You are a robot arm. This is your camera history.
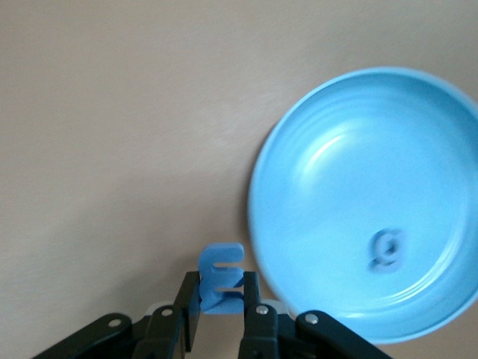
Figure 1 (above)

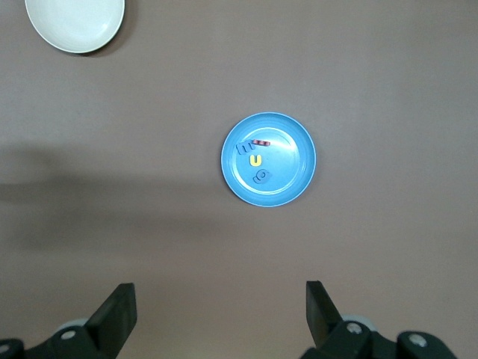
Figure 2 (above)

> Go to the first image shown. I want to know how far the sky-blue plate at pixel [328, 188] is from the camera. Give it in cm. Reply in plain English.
About 22.1 cm.
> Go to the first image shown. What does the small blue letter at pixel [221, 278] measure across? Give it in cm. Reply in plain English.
roughly 2.2 cm
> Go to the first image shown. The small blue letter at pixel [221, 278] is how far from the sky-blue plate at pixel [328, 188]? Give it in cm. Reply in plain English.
That's roughly 11.6 cm.
